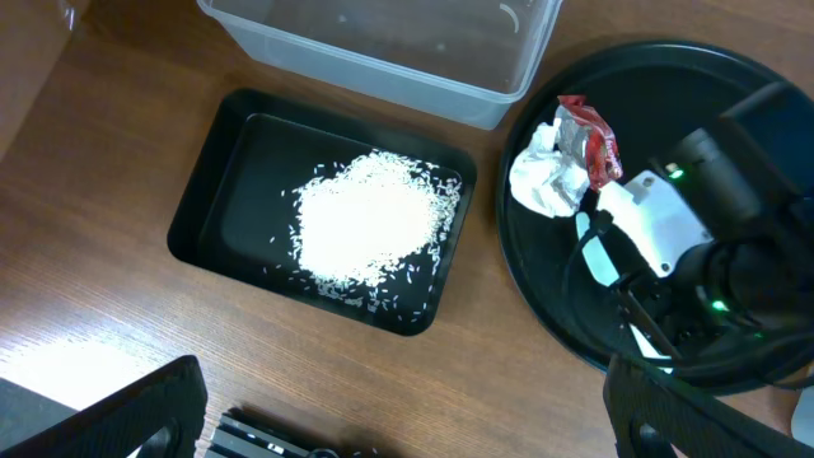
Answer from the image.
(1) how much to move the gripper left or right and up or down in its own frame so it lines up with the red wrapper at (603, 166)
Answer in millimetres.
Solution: 188mm right, then 47mm down.
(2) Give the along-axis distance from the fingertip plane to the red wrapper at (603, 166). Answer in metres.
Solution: About 0.312m.
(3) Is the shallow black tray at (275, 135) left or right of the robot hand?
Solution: Left.
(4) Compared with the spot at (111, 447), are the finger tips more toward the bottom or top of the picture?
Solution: Top.
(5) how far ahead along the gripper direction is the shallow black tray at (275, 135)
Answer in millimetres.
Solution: About 378mm.
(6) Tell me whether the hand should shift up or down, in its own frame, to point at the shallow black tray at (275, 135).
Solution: Down.
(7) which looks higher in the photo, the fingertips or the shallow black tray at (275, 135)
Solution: The shallow black tray at (275, 135).
